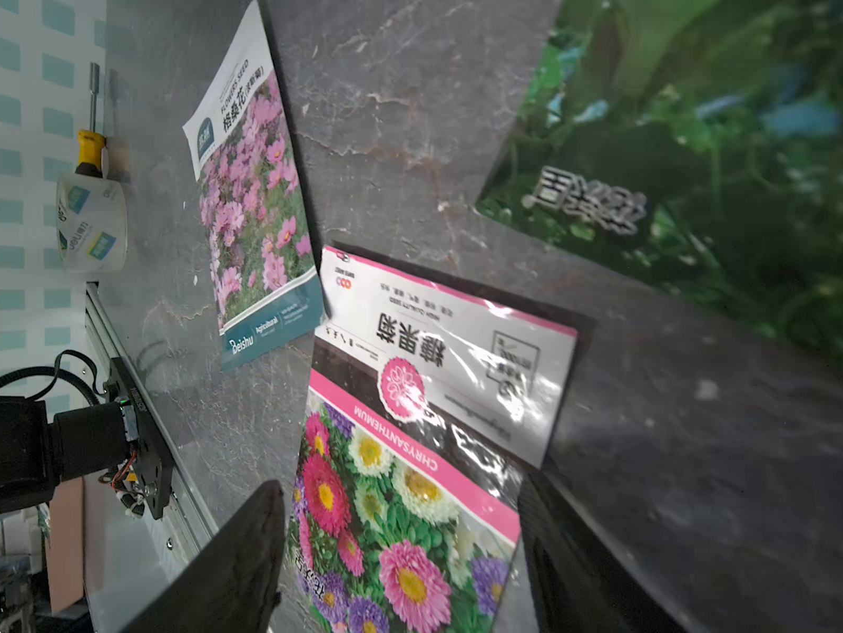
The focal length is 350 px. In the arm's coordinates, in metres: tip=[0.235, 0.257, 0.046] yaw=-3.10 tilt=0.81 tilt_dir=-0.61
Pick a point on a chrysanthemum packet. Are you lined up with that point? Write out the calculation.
Chrysanthemum packet: pixel (411, 439)
Where the gripper would land if lowered straight down: (469, 463)
Gap right in the image ≈ -0.026 m
Gap up in the image ≈ 0.002 m
Image right, in the arm's axes = (cos(yaw), sin(yaw)) = (cos(-3.10), sin(-3.10)) = (-0.999, -0.042)
Image up, in the arm's axes = (-sin(yaw), cos(yaw)) = (0.042, -0.999)
Move = gap right * image right + gap up * image up = -0.026 * (-0.999, -0.042) + 0.002 * (0.042, -0.999) = (0.026, -0.001) m
New position = tip + move = (0.235, 0.257) + (0.026, -0.001) = (0.261, 0.256) m
Distance to move = sqrt(0.026^2 + (-0.001)^2) = 0.026 m
Lined up (within 0.02 m)? 0.026 >= 0.02, so no
